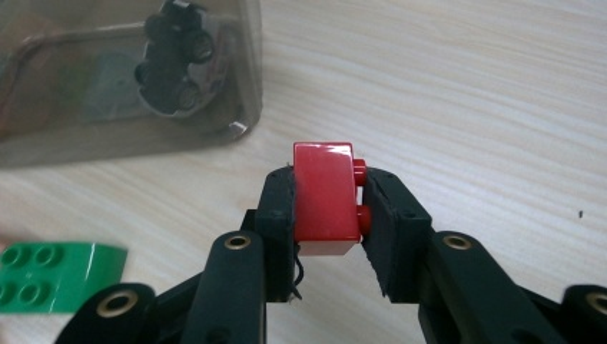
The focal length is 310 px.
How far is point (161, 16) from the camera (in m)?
0.177
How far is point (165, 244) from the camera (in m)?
0.165
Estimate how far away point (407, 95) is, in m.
0.203
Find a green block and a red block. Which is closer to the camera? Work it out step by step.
Green block: at (53, 275), depth ≈ 14.3 cm
Red block: at (327, 197), depth ≈ 9.7 cm
Compare the depths: 9.7 < 14.3
Closer to the camera: red block
